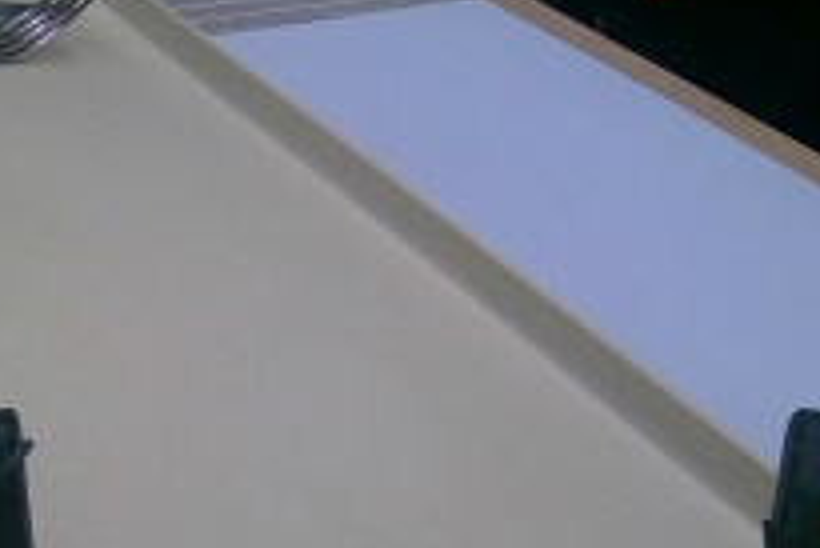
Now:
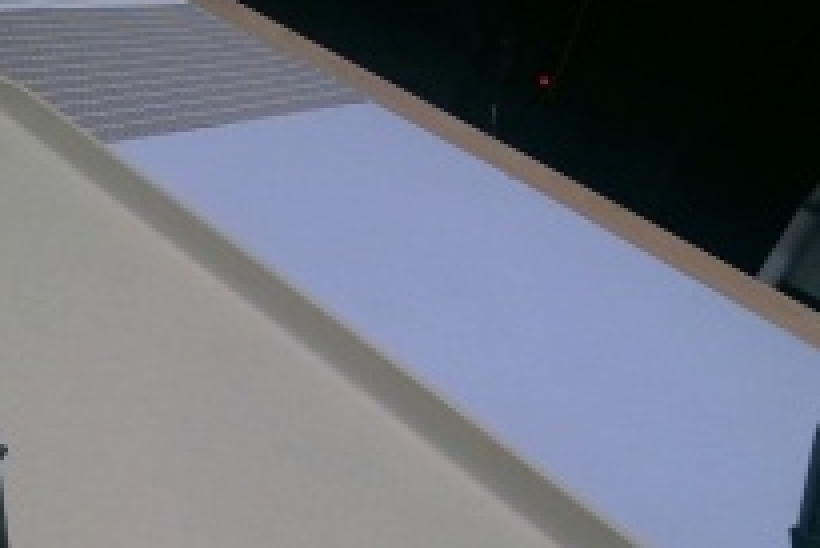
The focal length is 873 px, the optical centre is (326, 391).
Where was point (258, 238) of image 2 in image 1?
[365, 139]
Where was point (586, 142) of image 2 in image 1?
[700, 55]
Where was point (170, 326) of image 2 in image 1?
[275, 227]
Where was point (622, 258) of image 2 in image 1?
[756, 170]
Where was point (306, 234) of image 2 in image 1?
[415, 136]
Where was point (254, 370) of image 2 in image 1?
[363, 275]
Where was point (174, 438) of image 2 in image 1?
[280, 342]
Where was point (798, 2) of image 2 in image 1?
out of view
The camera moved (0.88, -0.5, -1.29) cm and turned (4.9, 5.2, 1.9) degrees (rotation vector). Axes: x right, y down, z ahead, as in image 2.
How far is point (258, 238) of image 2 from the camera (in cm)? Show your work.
In image 1: (365, 139)
Lens distortion: small
Without the rotation = (365, 139) rotated by (-4.9, -5.2, -1.9) degrees = (279, 218)
Shift in x = 279 - 258 = 21 px
Pixels from centre = 279 - 326 = -47 px
Depth = (focal length * move right - pixels from centre * move ahead) / shift = (873 * 0.88 - (-47) * (-1.29)) / 21 = (768.24 - 60.63) / 21 = 707.61 / 21 = 33.7 cm
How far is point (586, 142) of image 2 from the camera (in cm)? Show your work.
In image 1: (700, 55)
Lens distortion: small
Without the rotation = (700, 55) rotated by (-4.9, -5.2, -1.9) degrees = (591, 137)
Shift in x = 591 - 586 = 5 px, too small to triangulate
Depth ~ 170.9 cm
